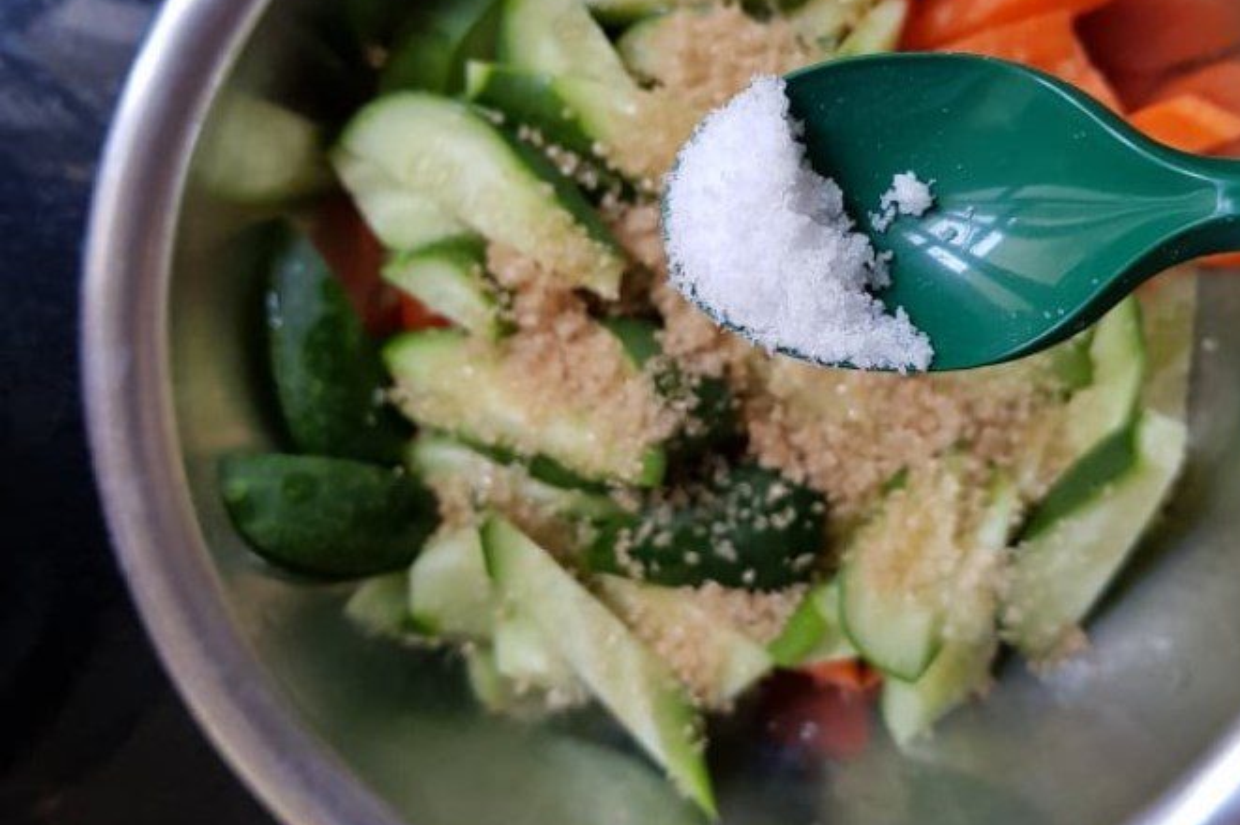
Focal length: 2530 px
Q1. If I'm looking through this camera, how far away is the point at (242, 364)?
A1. 13.7 in

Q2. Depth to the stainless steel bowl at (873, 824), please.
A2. 14.1 in

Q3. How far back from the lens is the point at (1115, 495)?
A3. 13.7 in

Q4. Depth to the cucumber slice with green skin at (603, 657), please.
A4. 13.6 in

